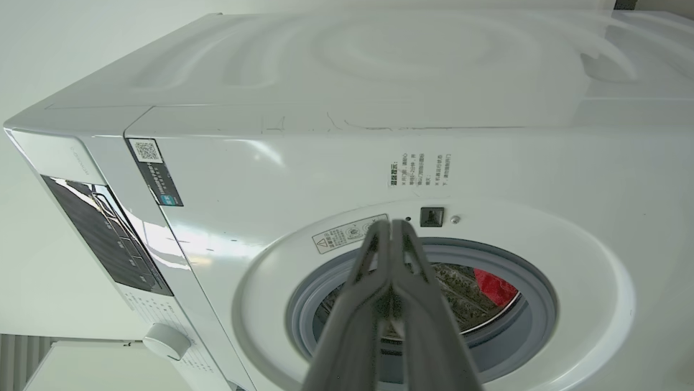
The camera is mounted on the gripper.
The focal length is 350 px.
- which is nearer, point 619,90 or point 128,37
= point 619,90
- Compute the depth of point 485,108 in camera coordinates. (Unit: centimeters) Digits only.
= 27.8
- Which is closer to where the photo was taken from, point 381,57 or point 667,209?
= point 667,209
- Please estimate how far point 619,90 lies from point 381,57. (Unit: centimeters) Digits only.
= 24.5
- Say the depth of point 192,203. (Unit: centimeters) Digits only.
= 32.1
